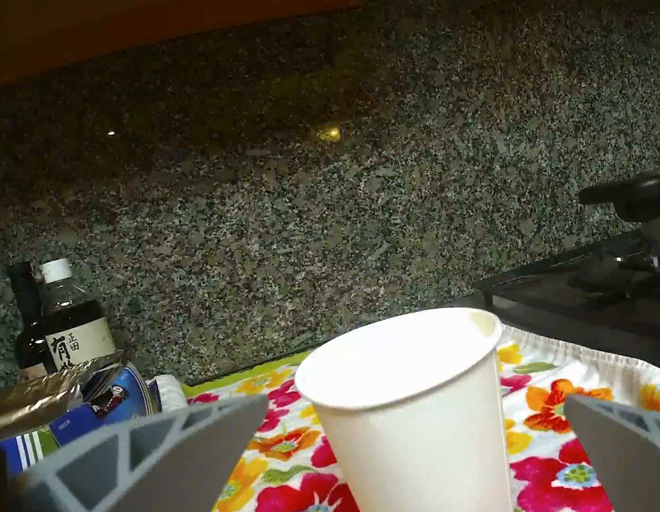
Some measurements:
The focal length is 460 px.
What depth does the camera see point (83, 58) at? about 604 mm
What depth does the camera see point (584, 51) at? about 704 mm
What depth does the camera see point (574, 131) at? about 708 mm
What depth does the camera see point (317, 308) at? about 659 mm
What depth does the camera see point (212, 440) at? about 93 mm
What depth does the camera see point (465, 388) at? about 143 mm
